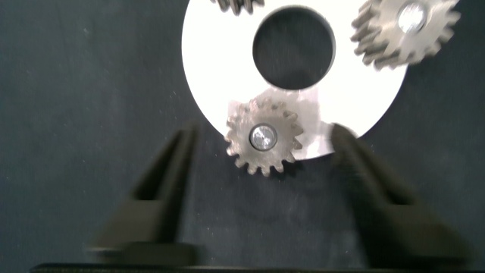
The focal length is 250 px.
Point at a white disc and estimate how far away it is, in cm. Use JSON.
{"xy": [349, 98], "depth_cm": 15.0}
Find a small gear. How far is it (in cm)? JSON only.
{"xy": [265, 130], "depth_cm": 12.1}
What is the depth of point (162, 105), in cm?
16.3
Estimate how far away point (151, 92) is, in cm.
16.2
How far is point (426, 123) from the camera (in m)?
0.16
